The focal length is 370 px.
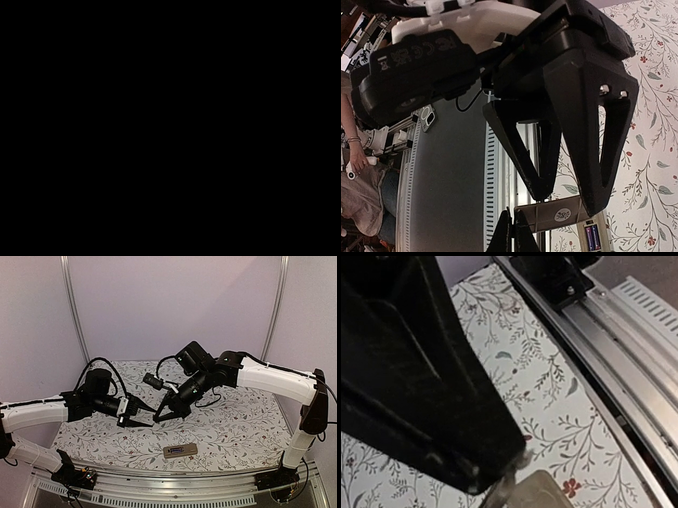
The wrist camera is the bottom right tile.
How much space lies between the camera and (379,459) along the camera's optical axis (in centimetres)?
45.5

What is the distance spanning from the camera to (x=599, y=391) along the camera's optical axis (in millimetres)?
409

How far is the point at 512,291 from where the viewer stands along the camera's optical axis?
58.3 cm

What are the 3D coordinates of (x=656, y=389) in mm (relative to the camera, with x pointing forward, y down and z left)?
(361, 8, -152)

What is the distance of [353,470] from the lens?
0.462m

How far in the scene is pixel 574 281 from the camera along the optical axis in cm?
51.0

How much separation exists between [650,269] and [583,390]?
0.216 meters

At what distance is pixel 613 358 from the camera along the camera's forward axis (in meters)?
0.409

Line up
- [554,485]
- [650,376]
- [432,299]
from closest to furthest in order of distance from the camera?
[432,299] → [554,485] → [650,376]

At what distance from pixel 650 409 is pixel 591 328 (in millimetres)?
144

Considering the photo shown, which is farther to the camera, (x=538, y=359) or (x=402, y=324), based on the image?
(x=538, y=359)

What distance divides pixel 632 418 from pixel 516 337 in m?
0.213

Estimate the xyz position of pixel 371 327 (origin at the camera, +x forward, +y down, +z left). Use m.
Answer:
(0.066, -0.010, 0.026)

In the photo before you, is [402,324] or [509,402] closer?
[402,324]

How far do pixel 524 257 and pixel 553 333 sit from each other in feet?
0.417

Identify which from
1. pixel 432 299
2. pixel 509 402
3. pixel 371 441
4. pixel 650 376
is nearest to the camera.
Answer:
pixel 371 441

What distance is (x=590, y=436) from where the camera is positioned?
14.08 inches

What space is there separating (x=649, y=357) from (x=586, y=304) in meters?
0.135

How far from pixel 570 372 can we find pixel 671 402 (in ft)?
0.403

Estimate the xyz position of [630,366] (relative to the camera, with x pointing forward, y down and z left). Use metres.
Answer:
(0.390, -0.016, -0.133)

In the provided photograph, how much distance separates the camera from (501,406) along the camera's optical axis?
0.274 feet

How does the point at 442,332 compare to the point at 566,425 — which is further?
the point at 566,425

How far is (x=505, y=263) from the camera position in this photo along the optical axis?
0.658 m
